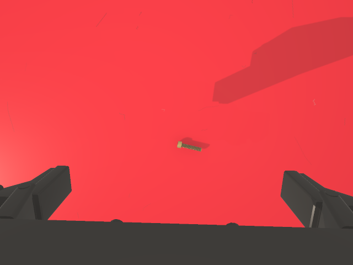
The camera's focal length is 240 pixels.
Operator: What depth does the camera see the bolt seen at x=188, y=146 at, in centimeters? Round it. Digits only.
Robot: 17
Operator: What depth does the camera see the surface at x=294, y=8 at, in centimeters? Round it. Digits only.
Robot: 15
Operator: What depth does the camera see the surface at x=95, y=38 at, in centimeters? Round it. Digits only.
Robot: 16
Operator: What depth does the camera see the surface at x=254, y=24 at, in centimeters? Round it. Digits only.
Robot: 15
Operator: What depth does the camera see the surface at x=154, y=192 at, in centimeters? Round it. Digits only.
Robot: 18
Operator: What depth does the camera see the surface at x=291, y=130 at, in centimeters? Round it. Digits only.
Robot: 17
